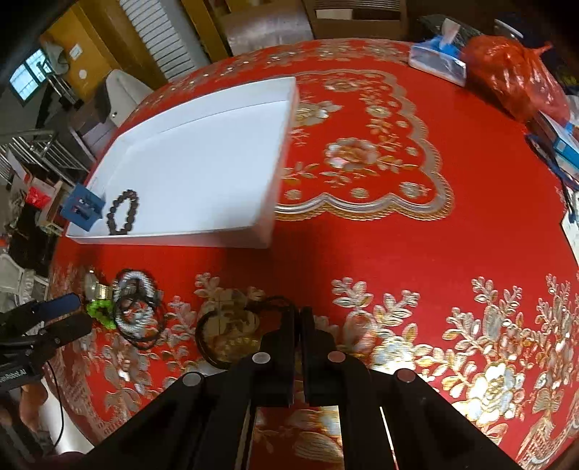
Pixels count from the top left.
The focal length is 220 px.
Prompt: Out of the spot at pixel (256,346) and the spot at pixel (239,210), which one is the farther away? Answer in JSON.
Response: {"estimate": "spot at pixel (239,210)"}

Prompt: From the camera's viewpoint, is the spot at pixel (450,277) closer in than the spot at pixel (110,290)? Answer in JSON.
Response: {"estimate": true}

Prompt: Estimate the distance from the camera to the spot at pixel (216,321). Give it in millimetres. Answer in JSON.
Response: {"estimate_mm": 148}

